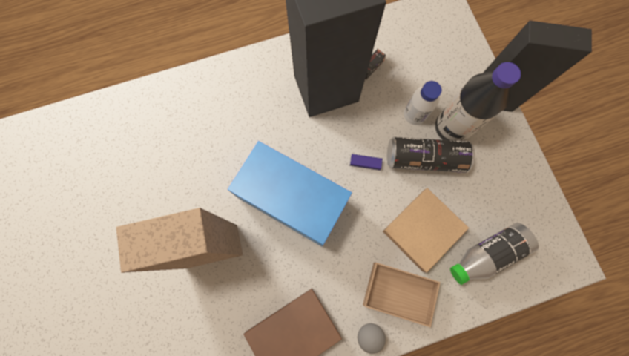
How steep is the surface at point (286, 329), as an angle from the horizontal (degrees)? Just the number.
0
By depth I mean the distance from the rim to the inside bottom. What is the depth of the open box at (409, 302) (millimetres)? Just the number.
22
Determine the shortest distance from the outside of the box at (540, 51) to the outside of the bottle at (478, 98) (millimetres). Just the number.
18
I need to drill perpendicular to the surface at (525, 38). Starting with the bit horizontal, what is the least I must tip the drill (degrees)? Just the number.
1
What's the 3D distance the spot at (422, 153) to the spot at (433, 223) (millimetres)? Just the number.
114
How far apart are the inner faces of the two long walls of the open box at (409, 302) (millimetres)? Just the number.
65
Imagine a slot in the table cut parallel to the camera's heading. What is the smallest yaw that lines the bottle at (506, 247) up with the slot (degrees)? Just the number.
63
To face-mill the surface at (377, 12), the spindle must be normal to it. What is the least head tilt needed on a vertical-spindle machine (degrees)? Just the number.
90
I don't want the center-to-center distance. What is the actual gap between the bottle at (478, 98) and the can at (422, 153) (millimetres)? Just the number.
5
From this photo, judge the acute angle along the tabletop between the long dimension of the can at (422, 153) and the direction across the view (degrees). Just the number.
4
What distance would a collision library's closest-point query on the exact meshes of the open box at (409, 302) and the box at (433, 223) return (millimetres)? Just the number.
8
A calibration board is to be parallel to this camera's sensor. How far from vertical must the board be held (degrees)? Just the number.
77
